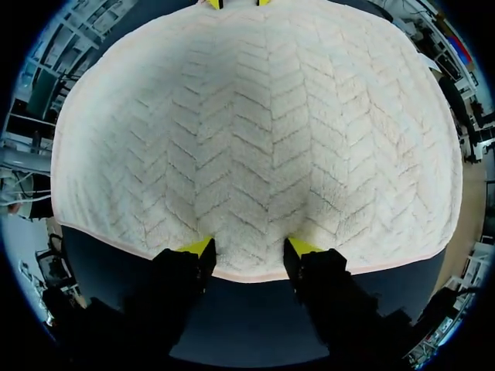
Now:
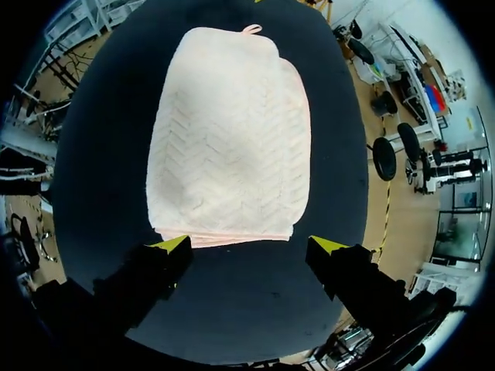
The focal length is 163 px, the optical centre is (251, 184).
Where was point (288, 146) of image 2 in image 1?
[315, 58]
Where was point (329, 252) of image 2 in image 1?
on the gripper
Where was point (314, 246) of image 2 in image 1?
on the gripper
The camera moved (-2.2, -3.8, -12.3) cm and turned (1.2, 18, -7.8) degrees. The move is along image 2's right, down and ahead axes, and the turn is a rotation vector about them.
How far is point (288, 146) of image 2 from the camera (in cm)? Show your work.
Same point in image 1: (315, 58)
Lens distortion: too large to triangulate
Depth ≈ 23.6 cm
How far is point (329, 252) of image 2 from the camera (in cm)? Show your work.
Same point in image 1: it moves with the camera, so can't triangulate
Depth ≈ 7.6 cm
